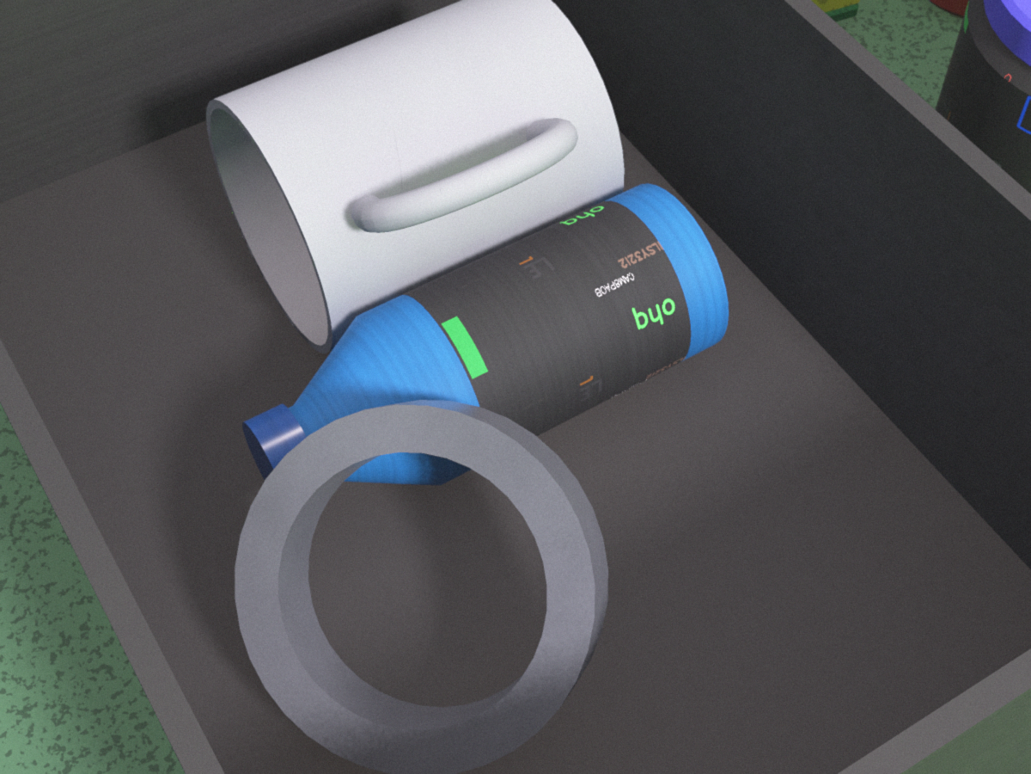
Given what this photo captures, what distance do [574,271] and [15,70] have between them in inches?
8.56

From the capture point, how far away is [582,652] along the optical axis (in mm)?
385

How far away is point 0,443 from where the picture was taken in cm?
48.9

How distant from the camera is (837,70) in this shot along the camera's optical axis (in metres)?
0.43

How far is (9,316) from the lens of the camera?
1.698ft

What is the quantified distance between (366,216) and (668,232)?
9.8 centimetres

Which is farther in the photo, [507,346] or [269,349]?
[269,349]

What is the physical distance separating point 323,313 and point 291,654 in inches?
5.83

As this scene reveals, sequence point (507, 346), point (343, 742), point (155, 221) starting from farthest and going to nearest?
point (155, 221) > point (507, 346) > point (343, 742)

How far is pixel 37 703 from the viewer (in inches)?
17.07

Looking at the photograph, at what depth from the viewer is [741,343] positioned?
0.51 metres

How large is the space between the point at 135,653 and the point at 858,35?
1.397ft

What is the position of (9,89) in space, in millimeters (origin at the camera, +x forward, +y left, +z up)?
(516, 180, 106)

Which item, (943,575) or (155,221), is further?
(155,221)

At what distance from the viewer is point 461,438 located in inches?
15.33

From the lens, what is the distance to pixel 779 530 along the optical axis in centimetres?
46.5

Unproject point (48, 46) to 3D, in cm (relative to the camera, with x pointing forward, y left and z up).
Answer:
(51.2, 16.5, 12.0)
